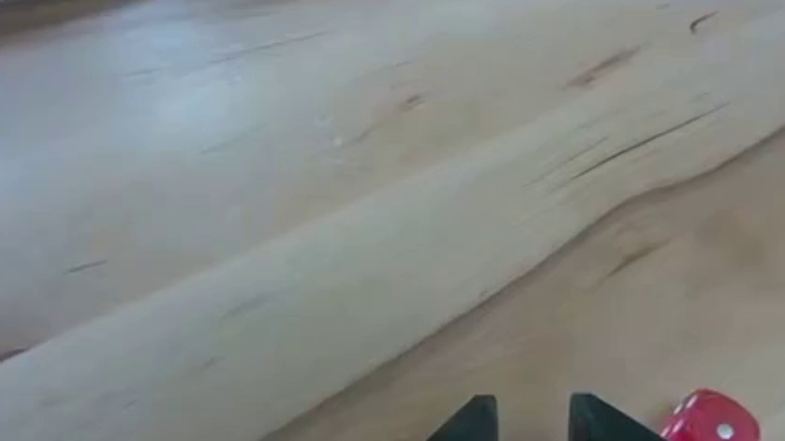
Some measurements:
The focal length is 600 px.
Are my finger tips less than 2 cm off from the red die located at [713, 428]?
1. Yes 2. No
2.

